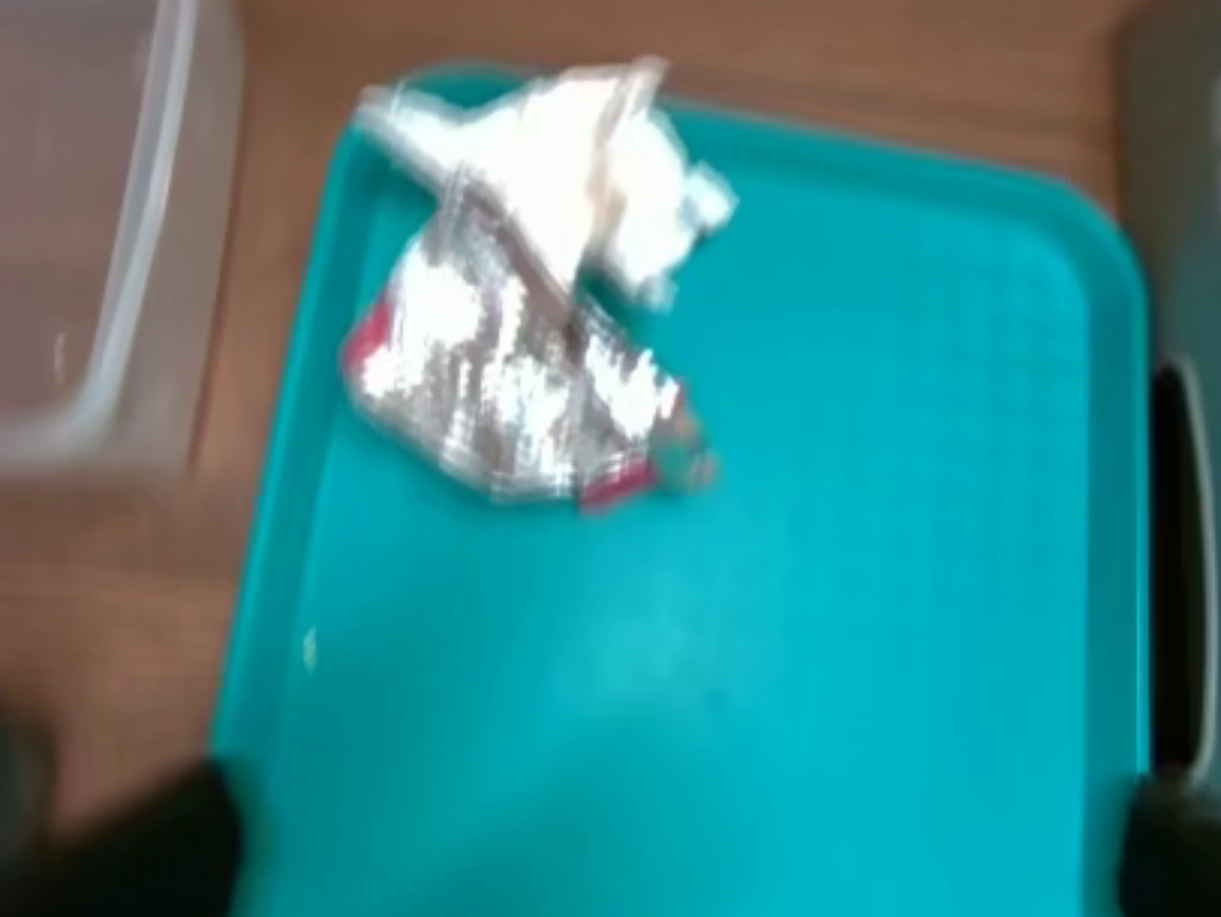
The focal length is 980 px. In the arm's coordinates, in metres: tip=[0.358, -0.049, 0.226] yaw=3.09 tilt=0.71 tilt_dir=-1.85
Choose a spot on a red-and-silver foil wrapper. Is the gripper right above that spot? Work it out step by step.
Red-and-silver foil wrapper: pixel (494, 368)
Going straight down, the gripper lands at: (546, 725)
Offset right in the image ≈ -0.021 m
Offset up in the image ≈ 0.105 m
Image right, in the arm's axes = (cos(yaw), sin(yaw)) = (cos(3.09), sin(3.09)) = (-0.999, 0.052)
Image up, in the arm's axes = (-sin(yaw), cos(yaw)) = (-0.052, -0.999)
Move = offset right · image right + offset up · image up = -0.021 · (-0.999, 0.052) + 0.105 · (-0.052, -0.999) = (0.016, -0.106) m
New position = tip + move = (0.358, -0.049) + (0.016, -0.106) = (0.374, -0.155) m
Distance to move = √(0.016² + (-0.106)²) = 0.107 m
Lined up (within 0.02 m)? 0.107 ≥ 0.02, so no
